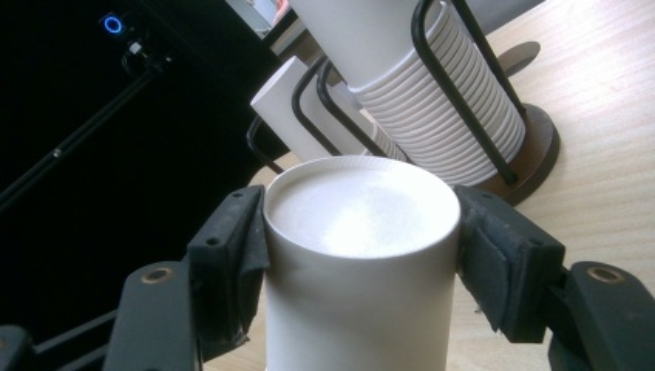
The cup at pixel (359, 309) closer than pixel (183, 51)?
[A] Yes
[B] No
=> [A] Yes
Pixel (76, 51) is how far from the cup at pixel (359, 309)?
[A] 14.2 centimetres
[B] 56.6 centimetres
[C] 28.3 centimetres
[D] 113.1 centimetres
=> [D] 113.1 centimetres
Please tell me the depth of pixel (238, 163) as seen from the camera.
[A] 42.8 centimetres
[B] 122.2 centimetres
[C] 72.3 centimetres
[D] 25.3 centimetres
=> [B] 122.2 centimetres
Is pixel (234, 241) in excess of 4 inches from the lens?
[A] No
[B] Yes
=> [A] No
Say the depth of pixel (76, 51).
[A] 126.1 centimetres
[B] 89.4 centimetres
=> [B] 89.4 centimetres
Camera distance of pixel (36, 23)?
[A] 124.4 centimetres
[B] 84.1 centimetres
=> [B] 84.1 centimetres
